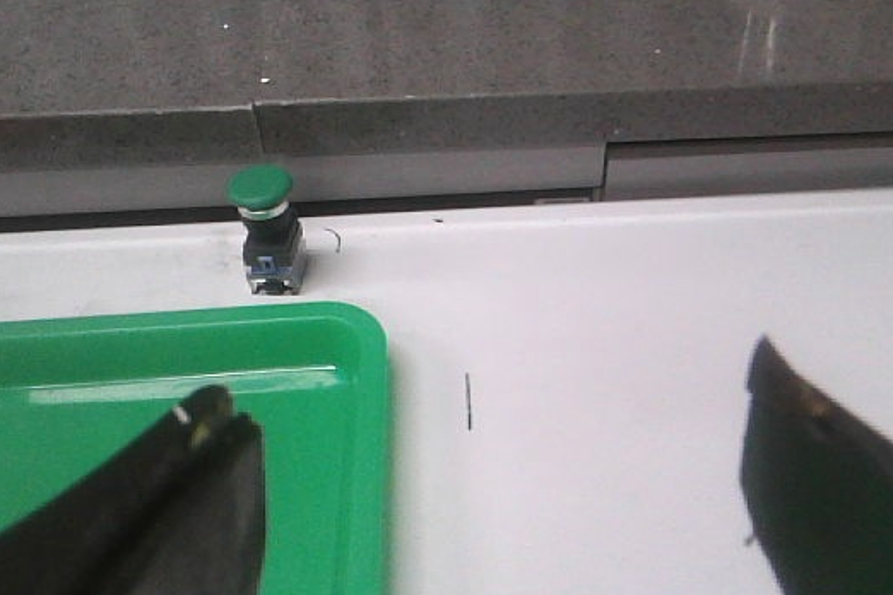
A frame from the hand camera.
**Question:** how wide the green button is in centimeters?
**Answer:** 3.6 centimetres.

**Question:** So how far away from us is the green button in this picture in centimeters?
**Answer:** 49.1 centimetres.

